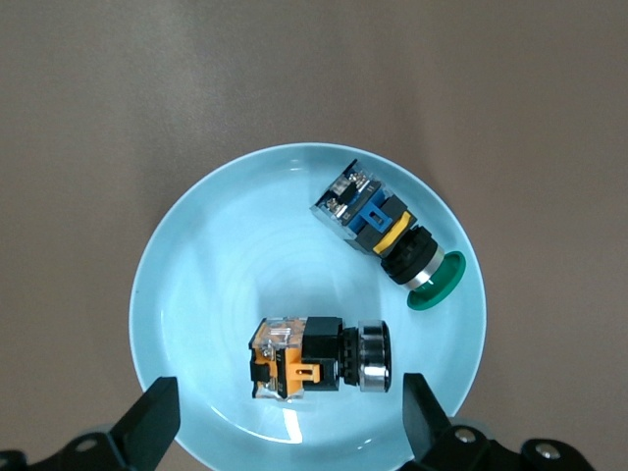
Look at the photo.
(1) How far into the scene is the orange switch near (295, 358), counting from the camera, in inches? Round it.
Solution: Its depth is about 7 inches.
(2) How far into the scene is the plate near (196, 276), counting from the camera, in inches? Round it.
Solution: Its depth is about 8 inches.
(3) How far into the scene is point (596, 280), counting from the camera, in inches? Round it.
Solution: Its depth is about 9 inches.
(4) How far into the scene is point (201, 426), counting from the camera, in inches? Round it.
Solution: Its depth is about 8 inches.
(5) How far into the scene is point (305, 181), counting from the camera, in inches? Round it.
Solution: Its depth is about 8 inches.
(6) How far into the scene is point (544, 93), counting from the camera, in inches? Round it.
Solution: Its depth is about 8 inches.
